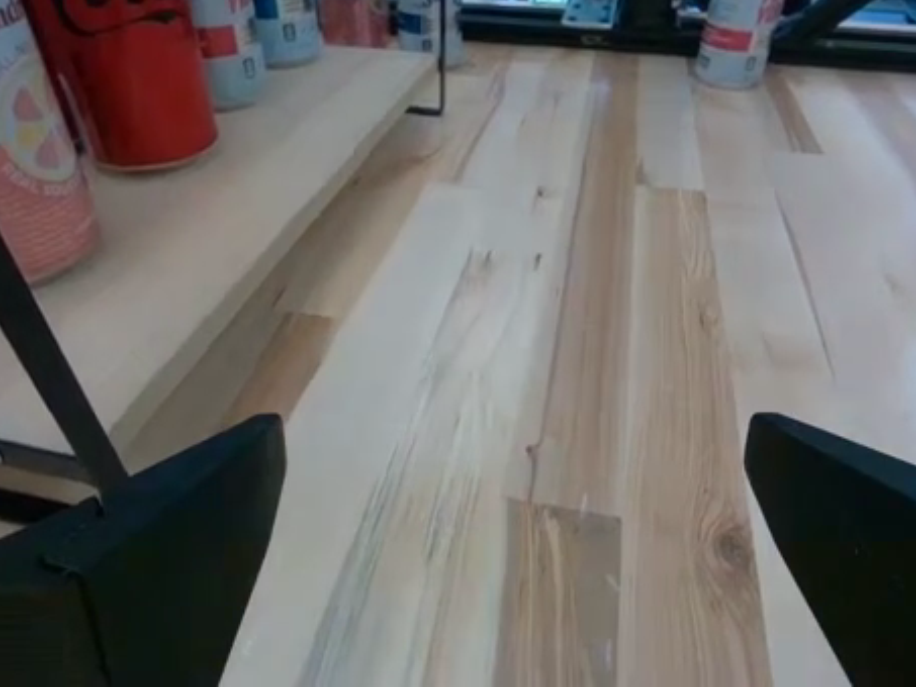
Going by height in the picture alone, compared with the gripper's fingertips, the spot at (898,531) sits lower.
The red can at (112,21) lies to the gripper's left.
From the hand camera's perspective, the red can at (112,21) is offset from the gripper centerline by 9cm up.
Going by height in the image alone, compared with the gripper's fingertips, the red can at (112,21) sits higher.
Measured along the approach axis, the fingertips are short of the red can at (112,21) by 22cm.
